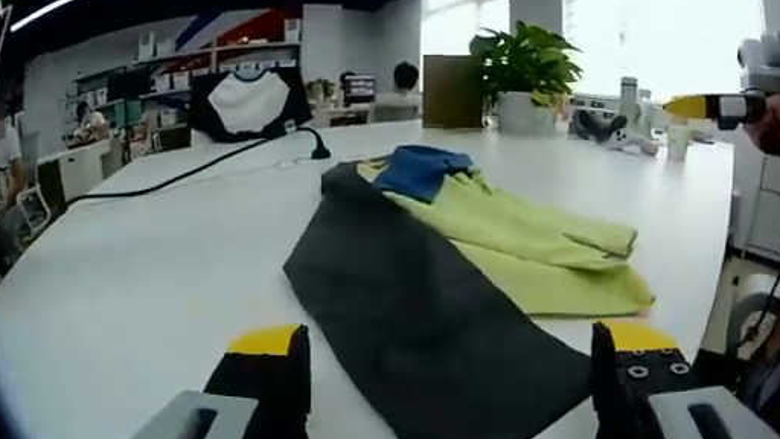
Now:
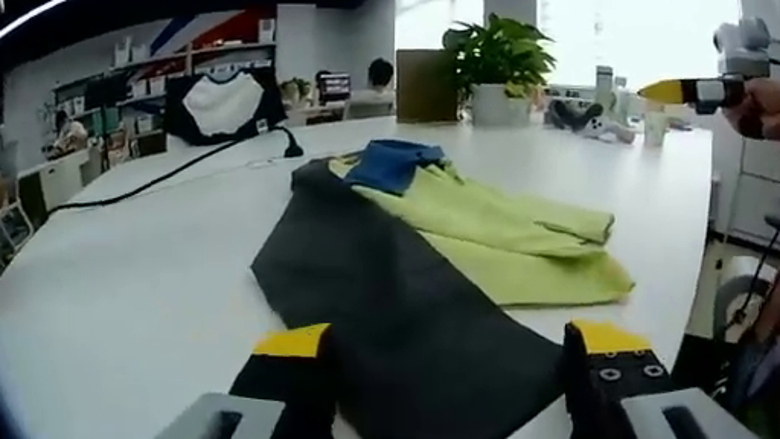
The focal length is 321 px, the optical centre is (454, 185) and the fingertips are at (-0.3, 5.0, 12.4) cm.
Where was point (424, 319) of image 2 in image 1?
[458, 327]
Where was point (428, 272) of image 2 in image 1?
[462, 281]
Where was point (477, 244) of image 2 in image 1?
[507, 255]
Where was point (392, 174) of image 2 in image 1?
[421, 181]
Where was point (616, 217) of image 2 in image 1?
[639, 231]
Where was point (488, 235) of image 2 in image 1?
[517, 246]
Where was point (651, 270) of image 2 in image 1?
[672, 283]
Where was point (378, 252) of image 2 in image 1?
[412, 260]
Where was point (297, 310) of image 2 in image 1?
[331, 314]
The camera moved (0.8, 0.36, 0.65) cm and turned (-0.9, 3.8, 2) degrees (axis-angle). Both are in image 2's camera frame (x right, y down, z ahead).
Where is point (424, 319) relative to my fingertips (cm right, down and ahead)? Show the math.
Match in image 1: (458, 327)
Lens distortion: too large to triangulate
Depth by eye ≈ 14.4 cm
Right of the camera ≈ -1.4 cm
Down from the camera ≈ 6.4 cm
Offset = (right, down, depth) − fingertips = (-1.4, 6.4, 14.4) − (-0.3, 5.0, 12.4) = (-1.1, 1.4, 2.0) cm
Would the fingertips close on that exact spot? no
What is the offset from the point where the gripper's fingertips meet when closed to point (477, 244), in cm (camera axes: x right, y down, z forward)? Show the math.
Match in image 1: (507, 255)
Lens distortion: too large to triangulate
Depth by eye ≈ 21.1 cm
Right of the camera = (x − centre x) × depth / focal length = (477 − 454) × 21.1 / 321 = 1.5 cm
Down from the camera = (y − centre y) × depth / focal length = (244 − 185) × 21.1 / 321 = 3.9 cm
Offset = (right, down, depth) − fingertips = (1.5, 3.9, 21.1) − (-0.3, 5.0, 12.4) = (1.8, -1.1, 8.7) cm
Would the fingertips close on that exact spot? no
